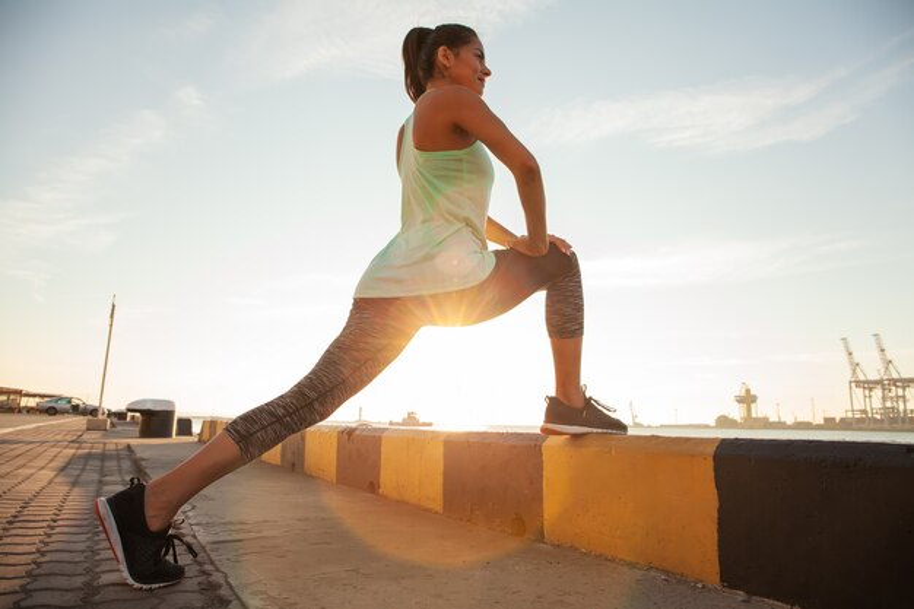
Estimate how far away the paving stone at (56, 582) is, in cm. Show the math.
Edge pixels: (26, 583), (83, 583)
Actual size ≈ 19.4 cm
Apparent size = 83 − 26 = 57 px
Focal length ≈ 560 px
Distance = focal length × actual size ÷ apparent size = 560 × 19.4 ÷ 57 = 190.6 cm
